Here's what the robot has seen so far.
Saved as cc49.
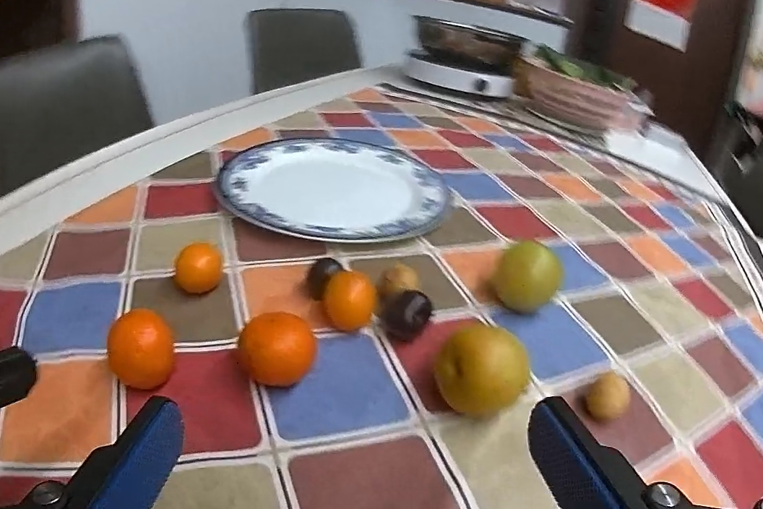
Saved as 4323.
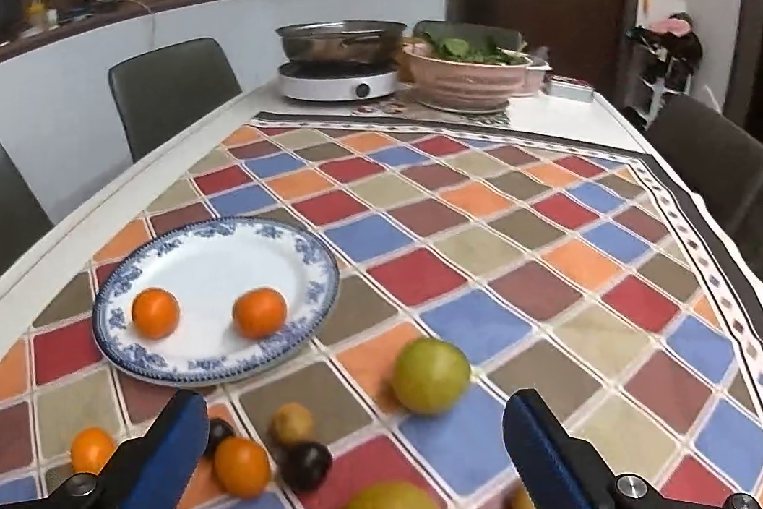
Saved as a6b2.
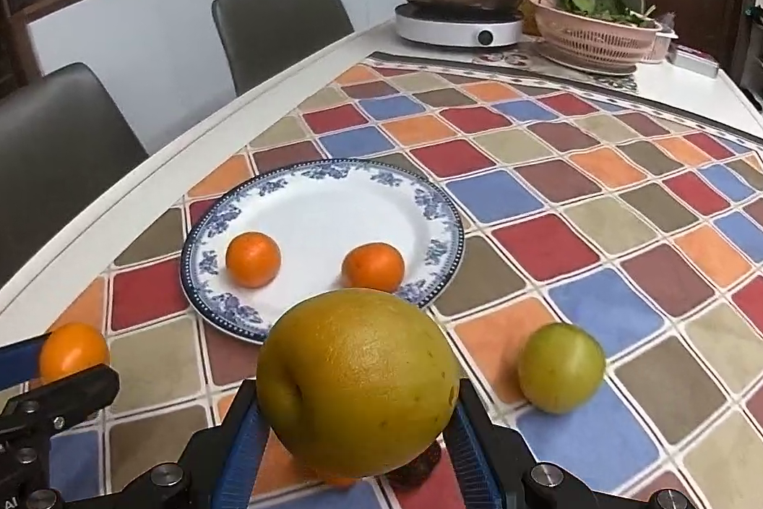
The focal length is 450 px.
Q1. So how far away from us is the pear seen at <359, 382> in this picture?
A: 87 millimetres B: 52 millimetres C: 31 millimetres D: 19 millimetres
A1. A

